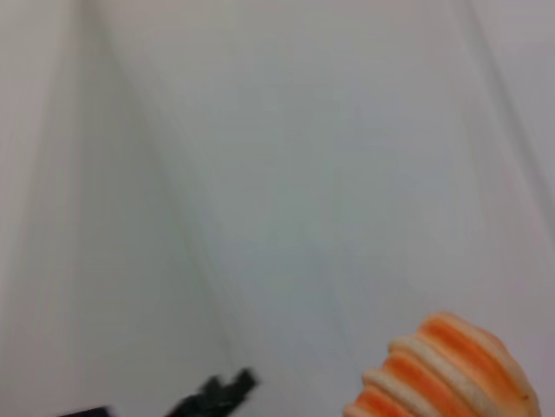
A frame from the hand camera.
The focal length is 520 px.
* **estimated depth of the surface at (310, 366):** 25.6 in.
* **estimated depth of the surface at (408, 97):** 20.3 in.
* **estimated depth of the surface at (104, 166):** 27.5 in.
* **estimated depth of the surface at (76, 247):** 25.6 in.
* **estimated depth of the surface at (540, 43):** 17.3 in.
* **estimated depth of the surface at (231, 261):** 27.4 in.
